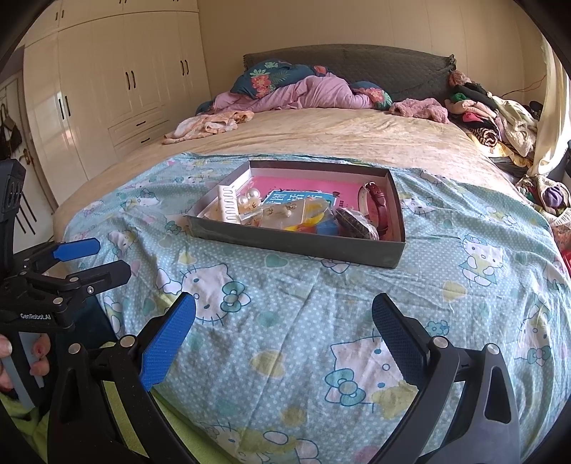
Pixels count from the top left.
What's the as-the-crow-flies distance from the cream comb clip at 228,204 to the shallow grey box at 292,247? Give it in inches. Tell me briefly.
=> About 4.5 in.
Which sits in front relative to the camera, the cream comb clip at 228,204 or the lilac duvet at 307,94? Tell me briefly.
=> The cream comb clip sits closer.
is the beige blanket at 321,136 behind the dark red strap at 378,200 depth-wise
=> Yes
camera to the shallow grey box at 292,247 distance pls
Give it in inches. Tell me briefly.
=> Approximately 10.7 in.
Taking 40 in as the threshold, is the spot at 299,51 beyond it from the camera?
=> Yes
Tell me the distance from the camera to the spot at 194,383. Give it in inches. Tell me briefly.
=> Maybe 6.6 in.
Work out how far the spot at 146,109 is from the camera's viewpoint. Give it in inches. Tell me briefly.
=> Its depth is about 68.5 in.
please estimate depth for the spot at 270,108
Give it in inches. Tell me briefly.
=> It's 55.4 in away.
